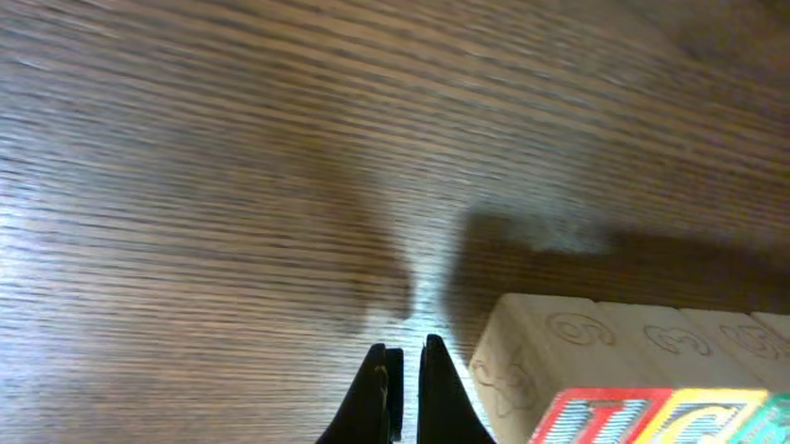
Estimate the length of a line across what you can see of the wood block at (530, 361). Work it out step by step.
Actual size ≈ 3.8 cm
Edges: (475, 385), (611, 327)
Size in pixels = √((611 − 475)² + (385 − 327)²) = 148 px
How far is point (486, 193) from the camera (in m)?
0.090
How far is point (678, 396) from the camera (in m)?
0.090
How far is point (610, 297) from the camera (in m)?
0.114
